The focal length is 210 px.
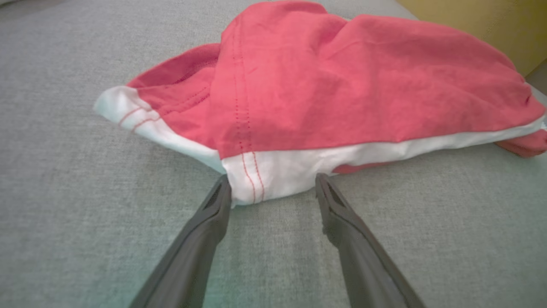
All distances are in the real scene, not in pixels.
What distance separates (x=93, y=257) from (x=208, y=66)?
0.402ft

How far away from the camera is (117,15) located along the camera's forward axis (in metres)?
0.182

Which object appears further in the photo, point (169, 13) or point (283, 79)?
point (169, 13)

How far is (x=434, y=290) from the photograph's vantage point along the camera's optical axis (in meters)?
0.107

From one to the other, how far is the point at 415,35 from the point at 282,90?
0.121 m

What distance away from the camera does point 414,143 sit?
128mm

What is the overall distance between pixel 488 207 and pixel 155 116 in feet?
0.727

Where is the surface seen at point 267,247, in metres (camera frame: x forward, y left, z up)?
(0.100, 0.003, -0.041)

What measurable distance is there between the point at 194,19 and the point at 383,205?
0.233m

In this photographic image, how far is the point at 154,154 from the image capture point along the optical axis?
0.110 metres

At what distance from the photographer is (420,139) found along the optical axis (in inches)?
5.08

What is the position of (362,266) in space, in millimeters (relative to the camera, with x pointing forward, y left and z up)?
(62, -27, -31)

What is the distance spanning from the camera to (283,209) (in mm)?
110

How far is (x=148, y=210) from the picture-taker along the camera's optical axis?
0.096 meters

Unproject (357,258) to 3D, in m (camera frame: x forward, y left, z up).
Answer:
(0.065, -0.026, -0.030)

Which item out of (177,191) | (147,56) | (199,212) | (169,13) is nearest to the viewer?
(199,212)

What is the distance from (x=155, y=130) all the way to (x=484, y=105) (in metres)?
0.220

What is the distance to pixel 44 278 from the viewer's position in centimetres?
7.6

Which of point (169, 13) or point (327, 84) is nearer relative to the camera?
point (327, 84)

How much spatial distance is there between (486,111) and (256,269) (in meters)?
0.195

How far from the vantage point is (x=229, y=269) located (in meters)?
0.092

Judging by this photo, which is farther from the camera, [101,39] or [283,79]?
[101,39]

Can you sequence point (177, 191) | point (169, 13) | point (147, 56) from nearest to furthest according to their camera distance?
point (177, 191) → point (147, 56) → point (169, 13)
